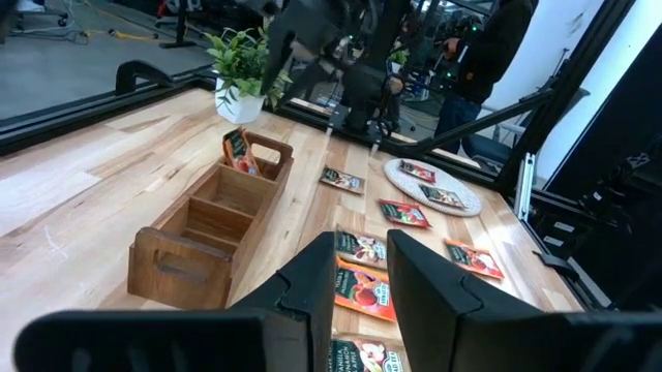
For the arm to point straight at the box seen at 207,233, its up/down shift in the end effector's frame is 98 millimeters down.
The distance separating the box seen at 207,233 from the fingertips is 261 millimeters.
